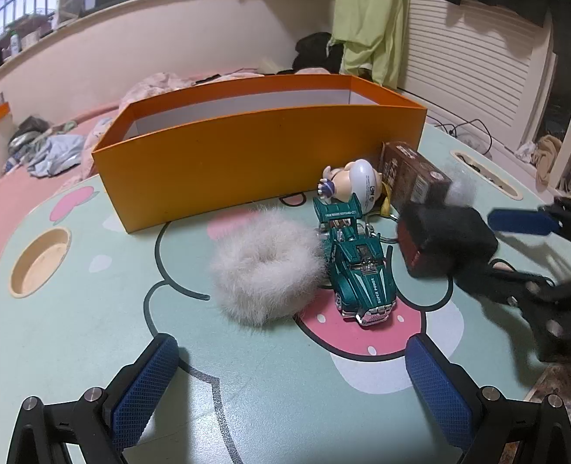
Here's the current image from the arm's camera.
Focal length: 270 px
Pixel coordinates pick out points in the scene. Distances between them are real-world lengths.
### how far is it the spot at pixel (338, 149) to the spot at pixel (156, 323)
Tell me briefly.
Looks like 0.155 meters.

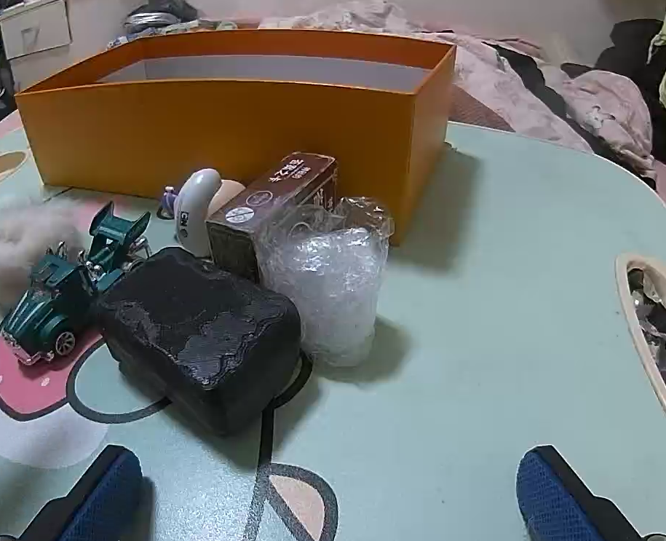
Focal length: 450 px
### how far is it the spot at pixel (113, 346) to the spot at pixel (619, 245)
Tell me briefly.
Looks like 0.227 meters.

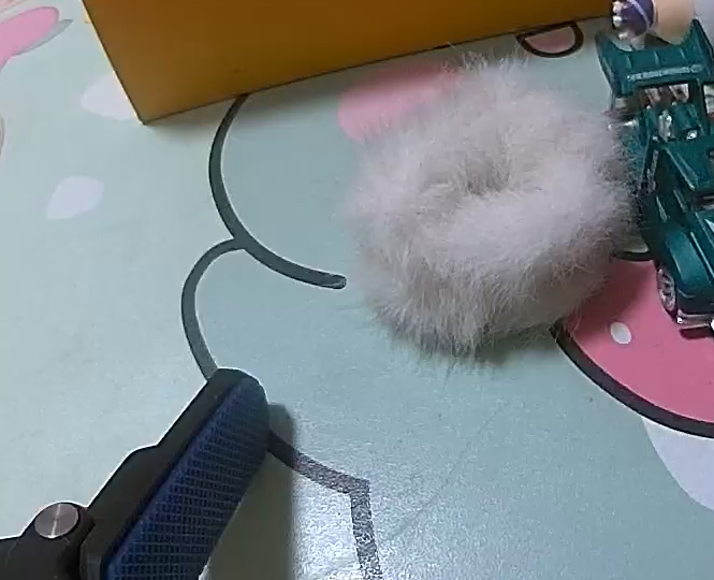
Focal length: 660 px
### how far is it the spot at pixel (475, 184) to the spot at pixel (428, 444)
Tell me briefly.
Looks like 0.046 meters.

